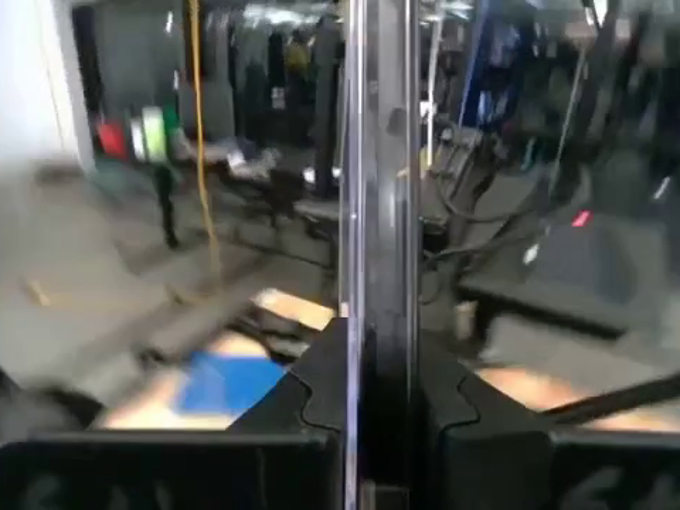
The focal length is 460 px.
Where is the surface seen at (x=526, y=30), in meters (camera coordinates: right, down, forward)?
(1.204, -1.463, 3.085)

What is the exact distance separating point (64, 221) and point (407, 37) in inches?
175.23

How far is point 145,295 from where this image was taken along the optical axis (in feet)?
9.05

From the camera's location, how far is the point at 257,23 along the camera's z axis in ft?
11.21

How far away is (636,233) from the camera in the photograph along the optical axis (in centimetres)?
123.4

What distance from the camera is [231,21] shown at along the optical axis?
3.44 m

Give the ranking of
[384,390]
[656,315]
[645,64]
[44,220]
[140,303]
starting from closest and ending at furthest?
1. [384,390]
2. [656,315]
3. [140,303]
4. [645,64]
5. [44,220]

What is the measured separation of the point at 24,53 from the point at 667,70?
15.934ft

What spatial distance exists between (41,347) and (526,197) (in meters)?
2.33

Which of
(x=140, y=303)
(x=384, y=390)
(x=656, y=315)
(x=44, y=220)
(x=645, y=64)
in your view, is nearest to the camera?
(x=384, y=390)

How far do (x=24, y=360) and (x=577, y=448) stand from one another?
2.66 metres

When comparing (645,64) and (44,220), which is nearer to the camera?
(645,64)

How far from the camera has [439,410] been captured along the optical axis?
64 millimetres

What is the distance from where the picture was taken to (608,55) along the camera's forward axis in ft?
10.25

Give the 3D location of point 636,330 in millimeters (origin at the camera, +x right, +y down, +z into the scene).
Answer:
(516, 133, 838)

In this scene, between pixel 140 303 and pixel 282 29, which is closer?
pixel 140 303

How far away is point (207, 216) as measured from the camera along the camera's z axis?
12.762ft

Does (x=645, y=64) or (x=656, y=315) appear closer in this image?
(x=656, y=315)

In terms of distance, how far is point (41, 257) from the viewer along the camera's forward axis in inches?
124.03

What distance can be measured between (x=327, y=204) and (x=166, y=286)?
1984 millimetres

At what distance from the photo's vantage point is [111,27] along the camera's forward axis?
145.45 inches

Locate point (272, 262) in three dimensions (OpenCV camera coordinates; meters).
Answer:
(-0.497, 0.057, 3.320)

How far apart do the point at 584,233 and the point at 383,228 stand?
4.233 feet
